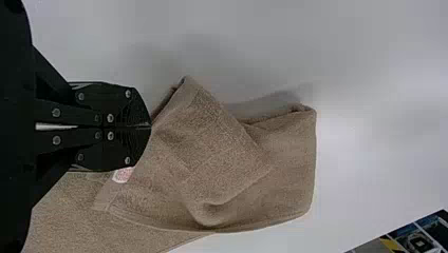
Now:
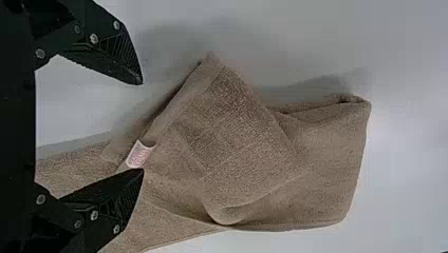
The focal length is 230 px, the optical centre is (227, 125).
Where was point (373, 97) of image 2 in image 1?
[319, 105]
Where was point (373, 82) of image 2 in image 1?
[317, 93]
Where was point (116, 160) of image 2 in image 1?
[101, 180]
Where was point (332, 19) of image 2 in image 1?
[278, 46]
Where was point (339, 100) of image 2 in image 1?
[291, 110]
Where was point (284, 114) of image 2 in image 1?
[248, 124]
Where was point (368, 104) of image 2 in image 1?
[314, 112]
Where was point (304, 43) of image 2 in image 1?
[259, 66]
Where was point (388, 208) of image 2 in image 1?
[345, 197]
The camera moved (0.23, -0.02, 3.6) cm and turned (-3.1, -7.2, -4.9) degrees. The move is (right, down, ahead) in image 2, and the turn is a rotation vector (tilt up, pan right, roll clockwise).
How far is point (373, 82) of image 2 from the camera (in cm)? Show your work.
Match in image 1: (317, 93)
Lens distortion: small
Without the rotation = (317, 93) rotated by (3.1, 7.2, 4.9) degrees = (356, 88)
Shift in x = 356 − 373 = -17 px
Pixels from centre = 356 − 227 = 129 px
Depth = (focal length × move right − pixels from centre × move ahead) ÷ shift = (230 × 0.23 − 129 × 3.6) ÷ (-17) = (52.9 − 464.4) ÷ (-17) = -411.5 ÷ (-17) = 24.2 cm
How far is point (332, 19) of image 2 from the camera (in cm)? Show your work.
Match in image 1: (278, 46)
Lens distortion: small
Without the rotation = (278, 46) rotated by (3.1, 7.2, 4.9) degrees = (318, 35)
Shift in y = 35 − 19 = 16 px
Pixels from centre = 35 − 125 = -90 px
Depth = (focal length × move down − pixels from centre × move ahead) ÷ shift = (230 × (-0.02) − (-90) × 3.6) ÷ 16 = (-4.6 − (-324)) ÷ 16 = 319.4 ÷ 16 = 20.0 cm
